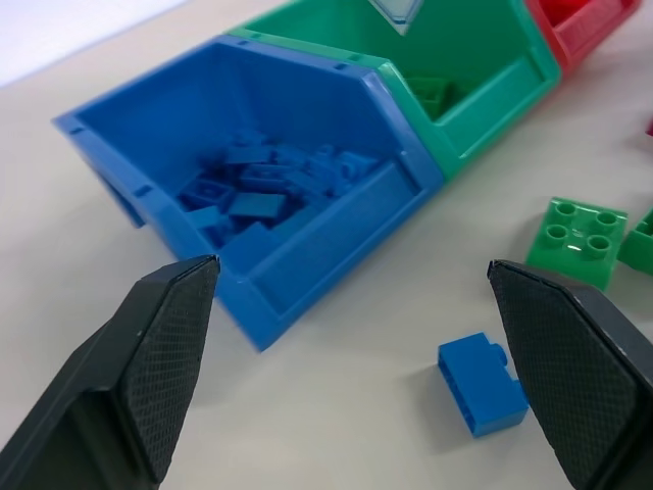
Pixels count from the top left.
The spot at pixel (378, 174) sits 18.4 centimetres from the camera.
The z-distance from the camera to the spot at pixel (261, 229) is 19.2 centimetres.
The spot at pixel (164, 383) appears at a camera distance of 6.9 centimetres.
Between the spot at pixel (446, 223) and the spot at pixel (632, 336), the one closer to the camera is the spot at pixel (632, 336).
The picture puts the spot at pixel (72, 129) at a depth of 21.0 centimetres.
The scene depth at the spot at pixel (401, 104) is 19.0 centimetres.
